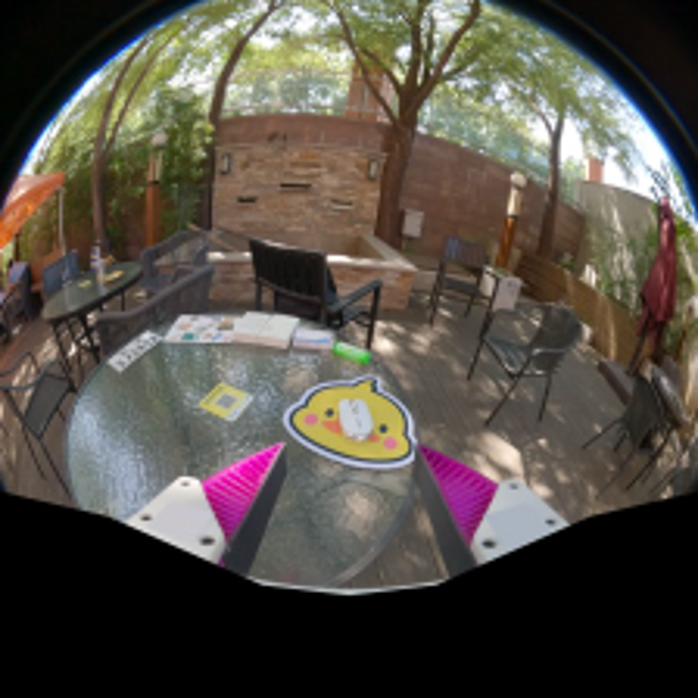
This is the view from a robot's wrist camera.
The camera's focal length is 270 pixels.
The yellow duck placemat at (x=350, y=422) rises 2.6 centimetres from the tabletop.
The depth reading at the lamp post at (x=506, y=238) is 339.6 centimetres.
